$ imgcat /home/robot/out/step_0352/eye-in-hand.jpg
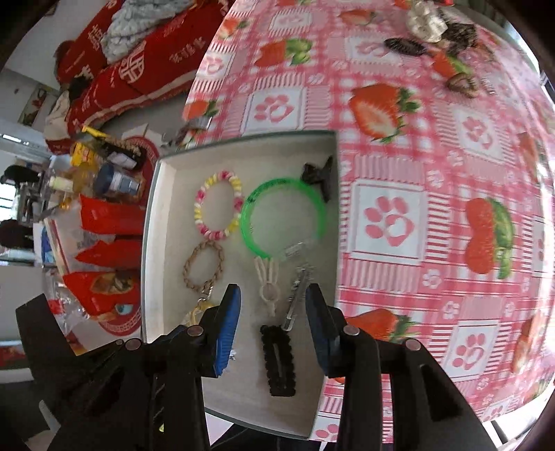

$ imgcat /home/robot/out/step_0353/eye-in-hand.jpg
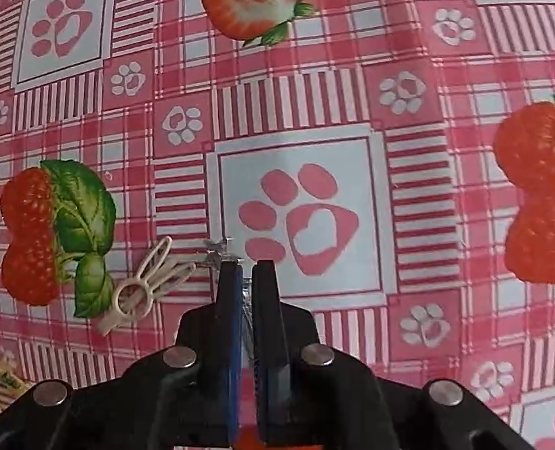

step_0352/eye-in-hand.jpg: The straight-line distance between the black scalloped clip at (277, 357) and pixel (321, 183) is 164 mm.
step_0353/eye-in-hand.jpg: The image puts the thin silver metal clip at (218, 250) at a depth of 175 mm.
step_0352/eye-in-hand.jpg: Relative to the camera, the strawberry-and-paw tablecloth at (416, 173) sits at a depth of 161 mm.
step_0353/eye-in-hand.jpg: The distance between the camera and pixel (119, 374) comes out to 184 mm.
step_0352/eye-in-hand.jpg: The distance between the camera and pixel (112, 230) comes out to 400 mm.
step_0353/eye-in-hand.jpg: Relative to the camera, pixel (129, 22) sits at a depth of 187 mm.
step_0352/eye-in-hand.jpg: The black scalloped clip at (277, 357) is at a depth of 179 mm.
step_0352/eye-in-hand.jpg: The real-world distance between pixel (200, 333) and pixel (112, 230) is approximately 475 mm.
